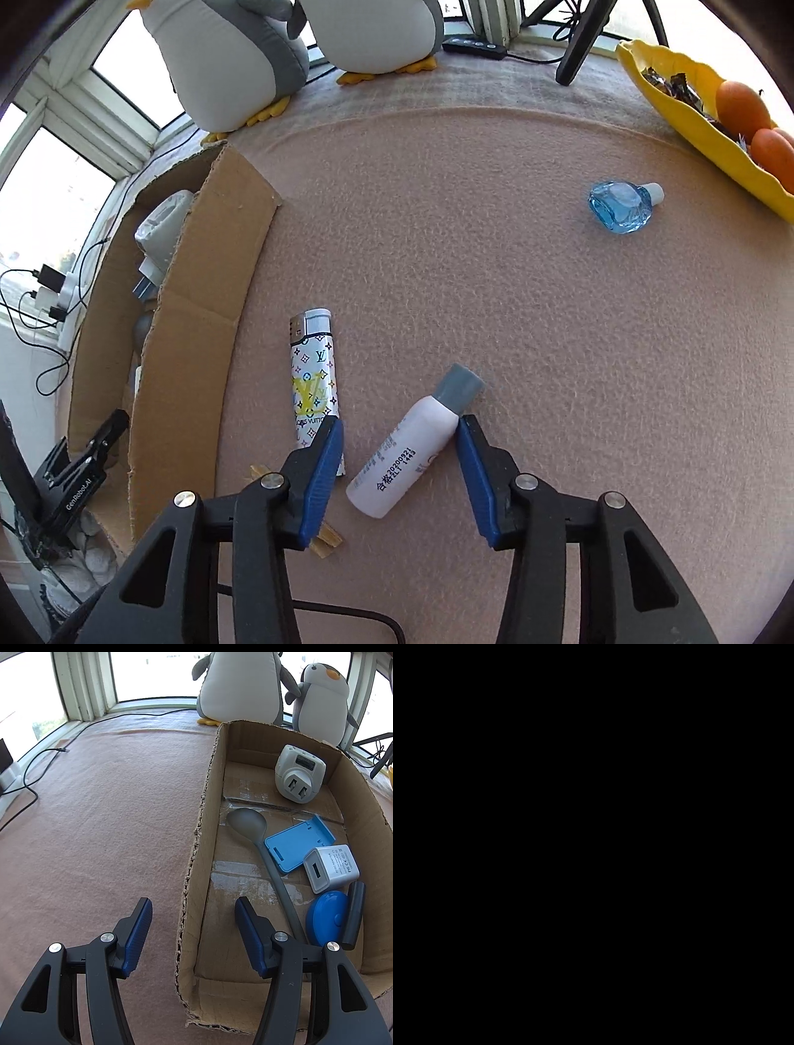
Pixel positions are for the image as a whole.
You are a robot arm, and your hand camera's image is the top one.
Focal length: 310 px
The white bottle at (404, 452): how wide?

Around 0.8 in

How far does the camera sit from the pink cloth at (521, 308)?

Around 5.1 in

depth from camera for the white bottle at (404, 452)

Around 4.3 in

